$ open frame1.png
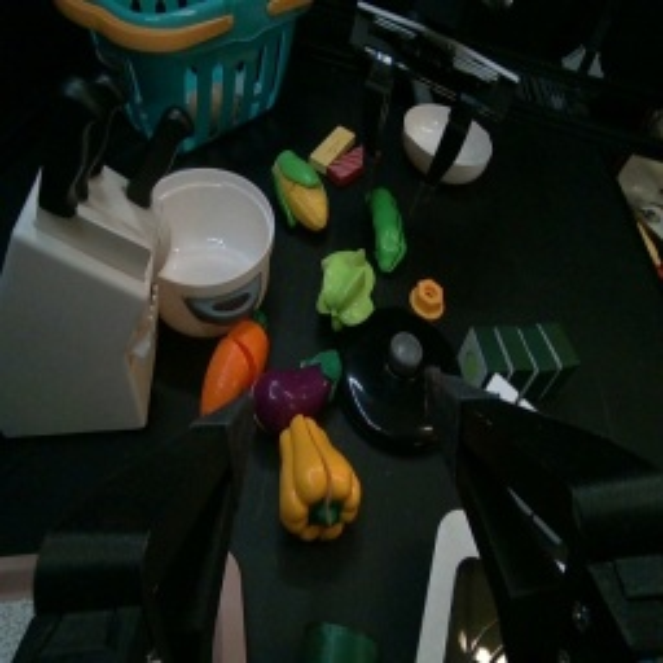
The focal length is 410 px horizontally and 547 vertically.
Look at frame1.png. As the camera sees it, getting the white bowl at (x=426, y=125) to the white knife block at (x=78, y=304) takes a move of 26.5 cm to the left, 20.4 cm down and 34.2 cm back.
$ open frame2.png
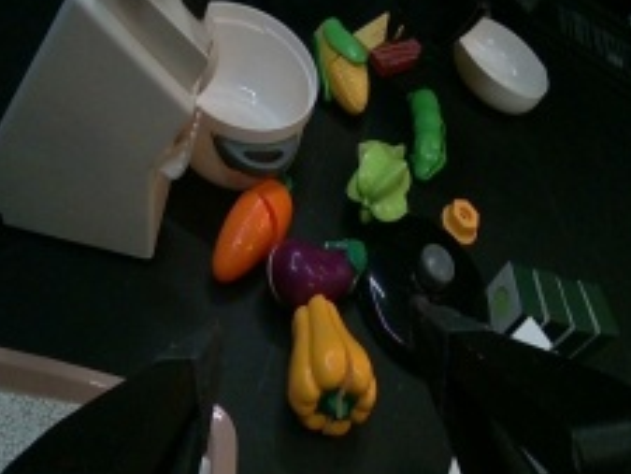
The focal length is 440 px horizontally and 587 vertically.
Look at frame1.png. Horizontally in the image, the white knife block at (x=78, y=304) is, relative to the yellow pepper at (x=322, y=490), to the left.
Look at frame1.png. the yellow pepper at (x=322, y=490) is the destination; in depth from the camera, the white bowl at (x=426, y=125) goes closer
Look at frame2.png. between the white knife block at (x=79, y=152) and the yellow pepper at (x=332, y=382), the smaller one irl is the yellow pepper.
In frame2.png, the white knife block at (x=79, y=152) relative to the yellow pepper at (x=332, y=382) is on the left.
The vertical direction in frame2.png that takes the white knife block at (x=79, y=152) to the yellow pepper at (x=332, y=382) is down.
